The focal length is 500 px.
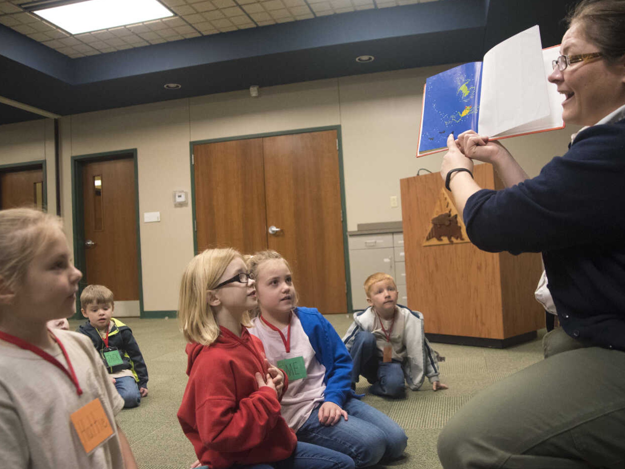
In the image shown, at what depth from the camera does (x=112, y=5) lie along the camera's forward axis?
14.7 feet

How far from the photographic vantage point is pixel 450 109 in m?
1.38

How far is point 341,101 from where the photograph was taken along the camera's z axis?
19.0 feet

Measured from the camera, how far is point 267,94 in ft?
19.7

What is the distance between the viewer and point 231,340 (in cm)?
144

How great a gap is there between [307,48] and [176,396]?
11.4 feet

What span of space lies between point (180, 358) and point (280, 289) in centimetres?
241

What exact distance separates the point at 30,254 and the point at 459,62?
17.8ft

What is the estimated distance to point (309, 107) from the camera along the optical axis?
588 centimetres

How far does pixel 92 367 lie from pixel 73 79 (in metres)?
5.44

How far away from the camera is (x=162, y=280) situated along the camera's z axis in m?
6.39

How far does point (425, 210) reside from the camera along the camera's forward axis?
12.4 ft

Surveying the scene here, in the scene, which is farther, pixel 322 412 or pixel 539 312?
pixel 539 312

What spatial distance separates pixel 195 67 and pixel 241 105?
0.94 meters

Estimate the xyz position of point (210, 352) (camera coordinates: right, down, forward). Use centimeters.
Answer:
(-28, 32, 139)

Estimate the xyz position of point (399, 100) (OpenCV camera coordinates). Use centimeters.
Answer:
(98, -152, 562)

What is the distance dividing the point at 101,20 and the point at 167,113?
166 cm

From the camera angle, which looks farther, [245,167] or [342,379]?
[245,167]

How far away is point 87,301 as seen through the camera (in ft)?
9.13

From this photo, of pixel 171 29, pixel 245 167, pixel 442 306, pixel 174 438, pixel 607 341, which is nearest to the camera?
pixel 607 341

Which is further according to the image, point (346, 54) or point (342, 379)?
point (346, 54)

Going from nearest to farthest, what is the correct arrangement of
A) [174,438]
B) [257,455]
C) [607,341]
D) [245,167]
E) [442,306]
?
[607,341] → [257,455] → [174,438] → [442,306] → [245,167]

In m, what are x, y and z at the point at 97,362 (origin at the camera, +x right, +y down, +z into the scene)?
(-0.45, 0.27, 1.07)
